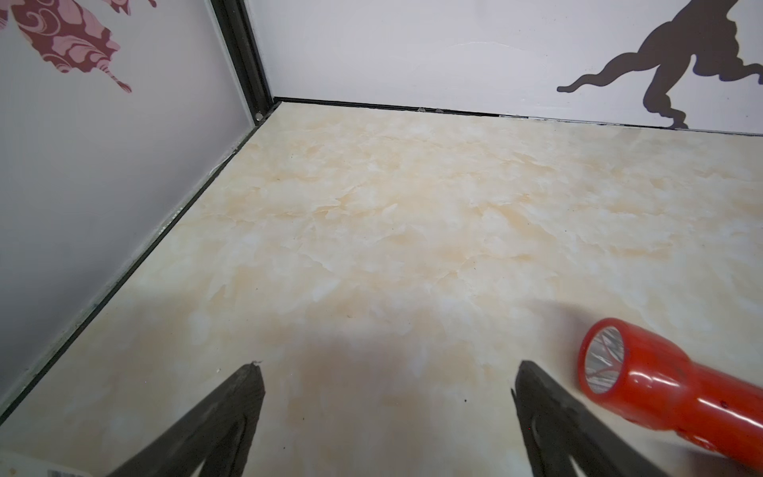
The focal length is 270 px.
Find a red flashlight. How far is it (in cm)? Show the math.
Position in the image: (637, 375)
Edge pixels: (662, 429), (691, 361)
Size in the image = √((691 − 662)² + (429 − 361)²) = 74 px
True size ≈ 3.5 cm
Depth = focal length × true size / size in the image = 270 × 3.5 / 74 = 12.8 cm
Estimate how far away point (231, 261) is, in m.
0.216
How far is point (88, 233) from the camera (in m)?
0.233
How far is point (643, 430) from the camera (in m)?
0.147
